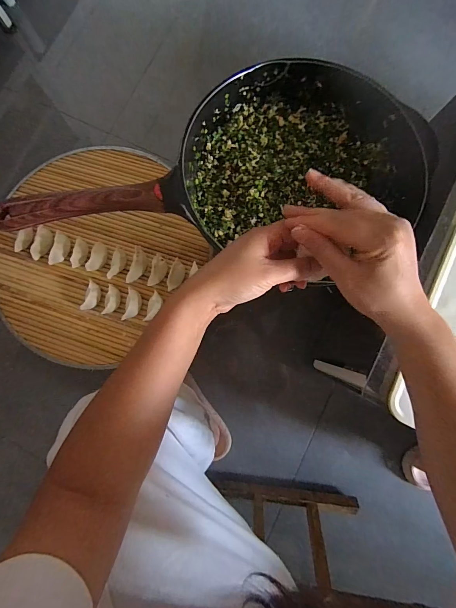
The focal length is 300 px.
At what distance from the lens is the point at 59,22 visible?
685 mm

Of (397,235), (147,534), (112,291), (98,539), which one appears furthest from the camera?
(112,291)

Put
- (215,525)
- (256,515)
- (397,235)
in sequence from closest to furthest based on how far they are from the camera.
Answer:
(397,235)
(215,525)
(256,515)

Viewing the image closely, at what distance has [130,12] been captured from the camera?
0.60m

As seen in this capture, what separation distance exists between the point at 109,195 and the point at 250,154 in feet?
0.66

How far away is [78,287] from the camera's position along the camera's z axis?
0.54 meters

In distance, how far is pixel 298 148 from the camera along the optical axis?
1.372 feet

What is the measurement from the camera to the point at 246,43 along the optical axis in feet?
2.24

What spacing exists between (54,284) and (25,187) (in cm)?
19.5

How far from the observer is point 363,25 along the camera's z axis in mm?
701

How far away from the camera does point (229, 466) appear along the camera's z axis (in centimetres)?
61.1

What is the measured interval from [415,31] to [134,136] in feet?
2.25

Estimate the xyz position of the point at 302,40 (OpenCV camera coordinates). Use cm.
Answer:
(16.9, -61.0, 68.2)

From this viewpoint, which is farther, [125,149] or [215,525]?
[125,149]

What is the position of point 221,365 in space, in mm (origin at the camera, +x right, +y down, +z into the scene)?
(-18, 131, 671)

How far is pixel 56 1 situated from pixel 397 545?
134.8 centimetres

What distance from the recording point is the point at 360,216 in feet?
0.74

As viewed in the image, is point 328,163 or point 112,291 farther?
point 112,291

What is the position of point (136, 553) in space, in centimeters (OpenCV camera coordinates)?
(-8.5, 22.6, 28.1)

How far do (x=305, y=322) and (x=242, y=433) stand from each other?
0.27 metres

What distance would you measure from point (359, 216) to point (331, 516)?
61.2 cm

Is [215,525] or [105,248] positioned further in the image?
[105,248]

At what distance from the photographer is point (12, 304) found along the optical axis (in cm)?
51.8
